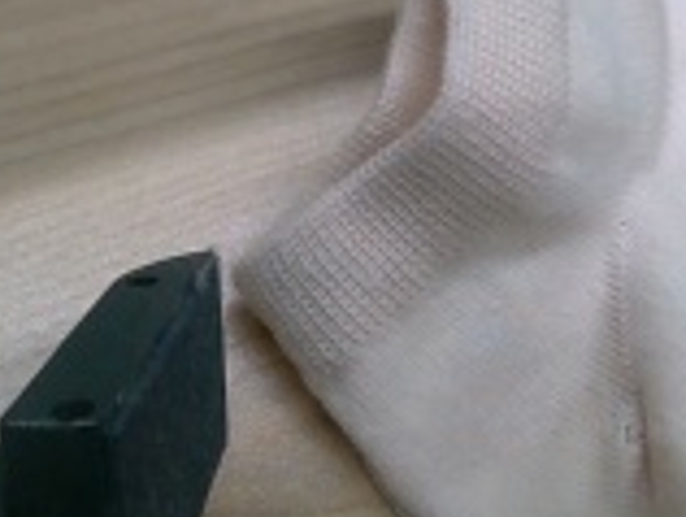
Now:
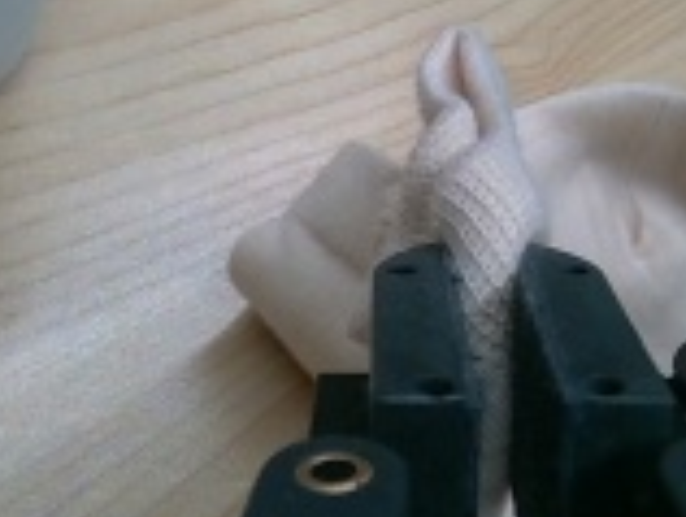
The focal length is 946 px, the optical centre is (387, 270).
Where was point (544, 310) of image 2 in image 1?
on the gripper
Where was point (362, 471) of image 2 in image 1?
on the gripper
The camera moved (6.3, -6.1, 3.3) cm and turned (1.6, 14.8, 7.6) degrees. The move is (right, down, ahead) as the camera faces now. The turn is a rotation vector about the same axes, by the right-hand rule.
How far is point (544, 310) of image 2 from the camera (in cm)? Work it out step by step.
Same point in image 1: it moves with the camera, so can't triangulate
Estimated depth ≈ 9.0 cm
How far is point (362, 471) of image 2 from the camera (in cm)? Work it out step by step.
Same point in image 1: it moves with the camera, so can't triangulate
Estimated depth ≈ 7.1 cm
